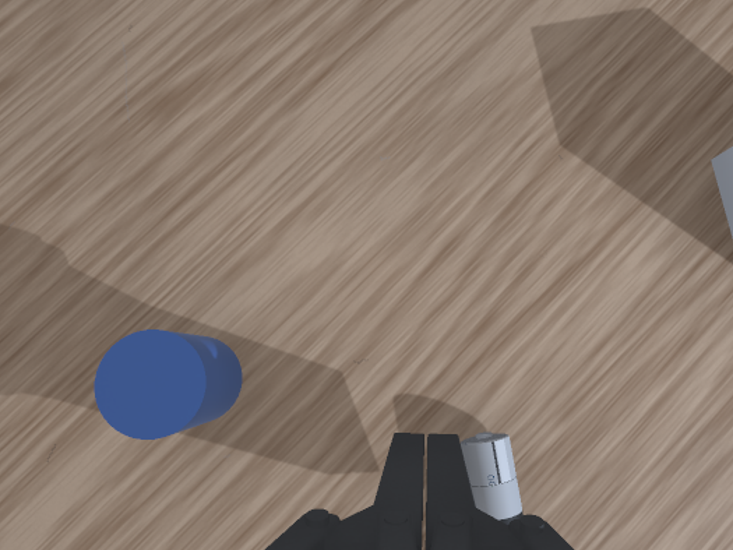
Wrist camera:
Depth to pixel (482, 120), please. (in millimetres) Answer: 191
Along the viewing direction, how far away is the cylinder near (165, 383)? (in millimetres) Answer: 146
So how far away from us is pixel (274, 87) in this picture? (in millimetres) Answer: 195
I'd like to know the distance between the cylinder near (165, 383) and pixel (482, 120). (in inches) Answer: 4.8
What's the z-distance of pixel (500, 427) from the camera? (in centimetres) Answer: 17.7
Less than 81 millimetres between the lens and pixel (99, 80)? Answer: No
